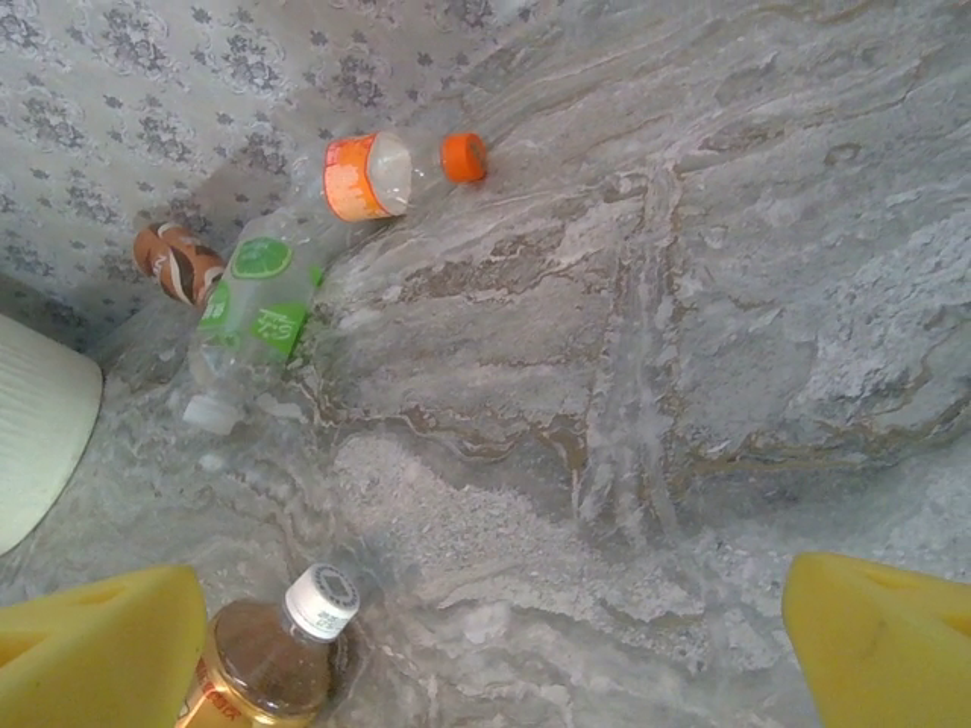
Is nudging the amber tea bottle at (267,668) to the left in the camera frame the way to close the gap between it and the gripper? Format: JSON Answer: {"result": "no"}
If the orange cap at (463,150) and the amber tea bottle at (267,668) were both pushed leftward across the camera's view, which of the amber tea bottle at (267,668) or the orange cap at (463,150) would be in the lead? Format: JSON Answer: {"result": "the amber tea bottle"}
